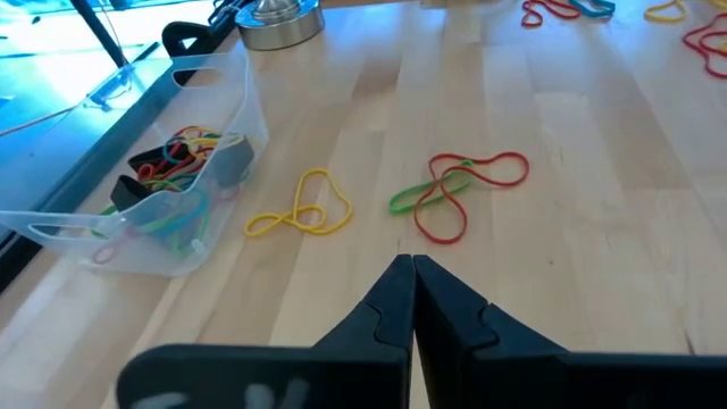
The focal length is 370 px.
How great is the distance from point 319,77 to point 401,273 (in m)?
0.397

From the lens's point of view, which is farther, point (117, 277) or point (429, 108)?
point (429, 108)

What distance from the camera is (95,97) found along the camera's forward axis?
0.388m

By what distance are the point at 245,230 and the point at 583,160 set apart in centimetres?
27.7

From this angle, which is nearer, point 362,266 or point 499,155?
point 362,266

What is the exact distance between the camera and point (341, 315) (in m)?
0.235

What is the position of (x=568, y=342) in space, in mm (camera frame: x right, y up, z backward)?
(113, -75, -205)

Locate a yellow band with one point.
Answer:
[302, 210]

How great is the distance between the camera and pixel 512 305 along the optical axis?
224 millimetres

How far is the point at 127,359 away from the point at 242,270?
8.9 centimetres

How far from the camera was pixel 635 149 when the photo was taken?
29.4 cm

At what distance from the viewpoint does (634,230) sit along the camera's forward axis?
24.7 cm

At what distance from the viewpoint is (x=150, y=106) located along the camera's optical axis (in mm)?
435

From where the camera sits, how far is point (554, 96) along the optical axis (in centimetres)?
35.5

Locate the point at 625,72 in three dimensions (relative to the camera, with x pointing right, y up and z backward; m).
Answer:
(0.259, 0.138, -0.365)

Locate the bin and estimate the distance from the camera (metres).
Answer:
(170, 170), 0.337 metres

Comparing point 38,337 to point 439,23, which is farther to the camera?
point 439,23

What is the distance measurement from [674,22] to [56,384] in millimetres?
658

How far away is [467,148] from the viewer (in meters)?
0.324
